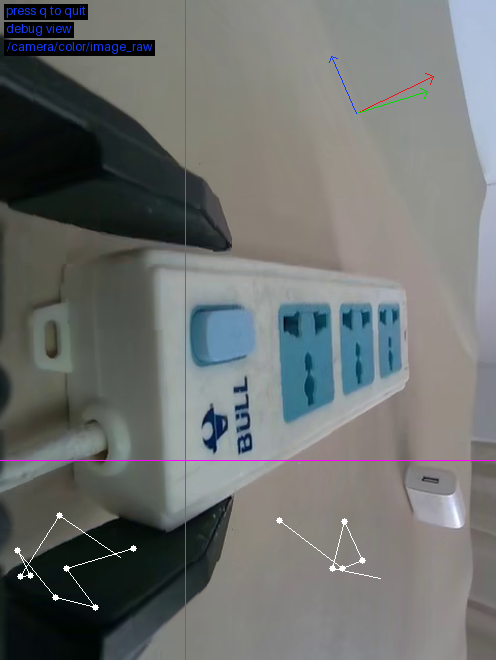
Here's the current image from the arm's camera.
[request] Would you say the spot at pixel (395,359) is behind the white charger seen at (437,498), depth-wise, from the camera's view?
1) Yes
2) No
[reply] 2) No
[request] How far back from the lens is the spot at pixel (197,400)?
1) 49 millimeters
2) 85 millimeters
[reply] 2) 85 millimeters
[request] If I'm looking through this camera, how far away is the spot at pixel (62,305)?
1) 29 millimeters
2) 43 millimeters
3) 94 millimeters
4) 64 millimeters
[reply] 3) 94 millimeters
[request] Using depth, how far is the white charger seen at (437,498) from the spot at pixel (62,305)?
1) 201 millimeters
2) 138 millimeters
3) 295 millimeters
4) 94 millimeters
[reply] 3) 295 millimeters
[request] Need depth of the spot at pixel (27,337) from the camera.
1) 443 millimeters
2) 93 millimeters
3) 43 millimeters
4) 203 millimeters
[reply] 2) 93 millimeters
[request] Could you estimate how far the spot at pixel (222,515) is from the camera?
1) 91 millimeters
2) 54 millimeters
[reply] 1) 91 millimeters
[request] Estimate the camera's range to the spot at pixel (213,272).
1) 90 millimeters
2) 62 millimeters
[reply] 1) 90 millimeters
